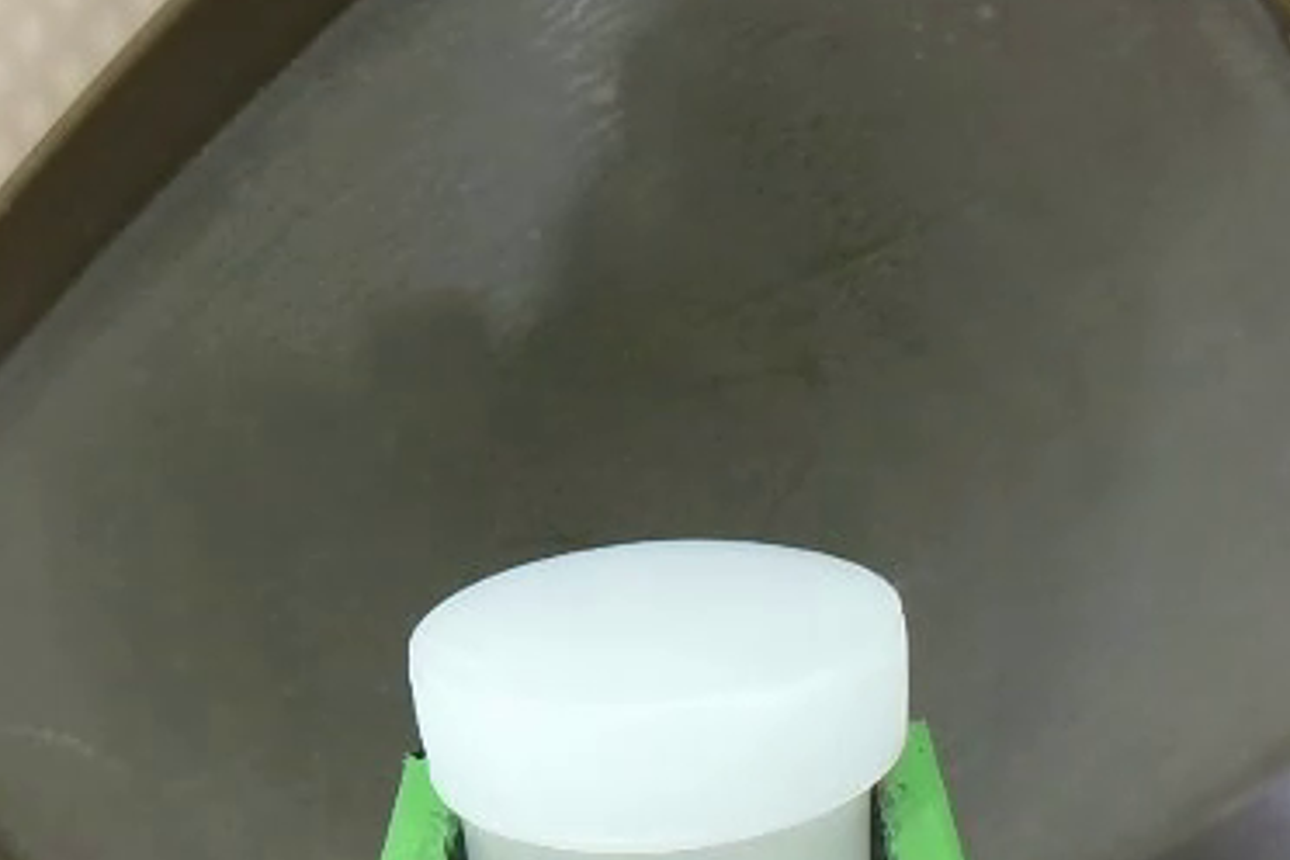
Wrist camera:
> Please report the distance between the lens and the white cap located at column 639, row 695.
Around 11.0 centimetres.
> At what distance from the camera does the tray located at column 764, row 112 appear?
Around 21.7 centimetres.
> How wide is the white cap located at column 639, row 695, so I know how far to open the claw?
Around 4.7 centimetres.
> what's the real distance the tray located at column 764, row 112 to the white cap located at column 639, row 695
Around 14.1 centimetres.
